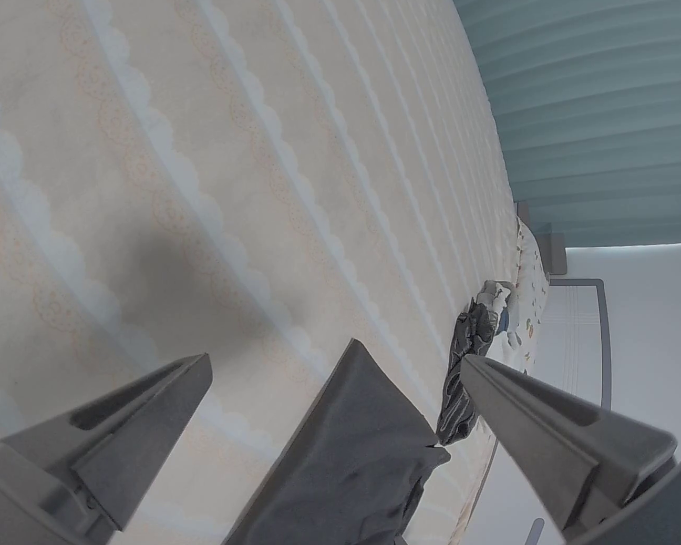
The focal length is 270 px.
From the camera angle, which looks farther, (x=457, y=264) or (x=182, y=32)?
(x=457, y=264)

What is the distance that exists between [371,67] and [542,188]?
1.553 m

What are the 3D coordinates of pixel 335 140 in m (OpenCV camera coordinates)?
(-0.004, -0.117, 0.225)

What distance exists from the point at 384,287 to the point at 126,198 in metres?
0.244

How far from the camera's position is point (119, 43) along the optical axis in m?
0.089

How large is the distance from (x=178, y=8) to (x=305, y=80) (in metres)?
0.115

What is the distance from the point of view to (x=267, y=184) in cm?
17.6

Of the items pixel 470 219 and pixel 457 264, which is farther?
pixel 470 219

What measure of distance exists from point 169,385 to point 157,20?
195 millimetres

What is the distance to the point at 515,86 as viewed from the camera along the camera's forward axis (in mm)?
1000

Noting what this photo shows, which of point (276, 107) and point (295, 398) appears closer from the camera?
point (276, 107)

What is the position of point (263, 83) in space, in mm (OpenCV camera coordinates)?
(-56, -136, 164)

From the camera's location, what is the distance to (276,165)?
0.180 meters

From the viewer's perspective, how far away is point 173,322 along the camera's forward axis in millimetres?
136

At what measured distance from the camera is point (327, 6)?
202 millimetres

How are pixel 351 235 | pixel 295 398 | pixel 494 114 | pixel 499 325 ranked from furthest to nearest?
pixel 494 114
pixel 499 325
pixel 351 235
pixel 295 398

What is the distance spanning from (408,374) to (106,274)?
338mm

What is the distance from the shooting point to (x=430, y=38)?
16.57 inches

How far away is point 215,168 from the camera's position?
0.147m

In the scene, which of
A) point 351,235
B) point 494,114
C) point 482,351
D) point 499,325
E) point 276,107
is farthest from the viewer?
point 494,114

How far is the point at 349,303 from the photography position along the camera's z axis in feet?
0.818

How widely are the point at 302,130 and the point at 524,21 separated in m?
1.422

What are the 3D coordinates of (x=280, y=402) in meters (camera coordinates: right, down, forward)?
(-0.043, 0.098, 0.195)
